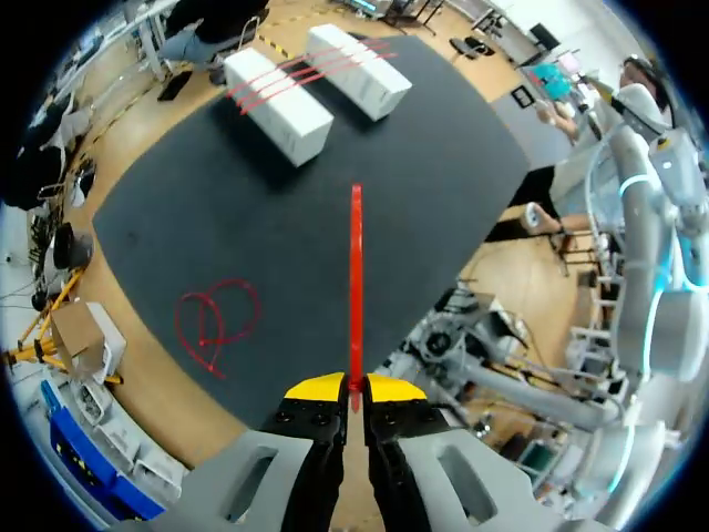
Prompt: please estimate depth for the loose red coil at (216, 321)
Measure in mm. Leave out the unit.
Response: 354

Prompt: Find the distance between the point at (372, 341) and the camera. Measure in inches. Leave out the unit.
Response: 17.5

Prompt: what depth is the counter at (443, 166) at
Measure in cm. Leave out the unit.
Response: 50.9

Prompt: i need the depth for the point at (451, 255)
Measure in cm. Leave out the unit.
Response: 50.7

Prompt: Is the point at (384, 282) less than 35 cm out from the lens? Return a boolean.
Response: False

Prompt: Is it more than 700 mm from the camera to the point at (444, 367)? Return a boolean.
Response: True

